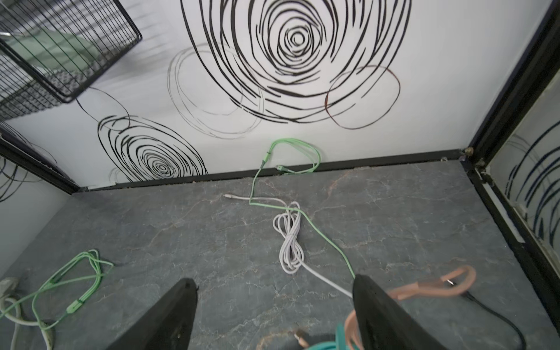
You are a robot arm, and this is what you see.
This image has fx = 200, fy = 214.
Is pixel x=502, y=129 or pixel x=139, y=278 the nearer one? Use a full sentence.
Pixel x=502, y=129 and pixel x=139, y=278 differ in depth, and the closer of them is pixel x=502, y=129.
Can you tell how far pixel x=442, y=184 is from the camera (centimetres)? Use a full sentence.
From the lens, pixel x=442, y=184 is about 34.2 centimetres away.
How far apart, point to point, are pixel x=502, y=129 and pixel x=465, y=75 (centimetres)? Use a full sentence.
Pixel x=502, y=129 and pixel x=465, y=75 are 11.6 centimetres apart.
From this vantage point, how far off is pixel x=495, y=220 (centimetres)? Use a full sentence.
Pixel x=495, y=220 sits 29.4 centimetres from the camera.
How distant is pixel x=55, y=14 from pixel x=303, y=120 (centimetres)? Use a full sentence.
Pixel x=303, y=120 and pixel x=55, y=14 are 42.5 centimetres apart.
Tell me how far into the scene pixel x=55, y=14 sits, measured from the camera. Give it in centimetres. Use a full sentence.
Pixel x=55, y=14 lies at roughly 29.7 centimetres from the camera.
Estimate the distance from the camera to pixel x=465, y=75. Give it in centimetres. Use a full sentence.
Looking through the camera, pixel x=465, y=75 is about 29.8 centimetres away.
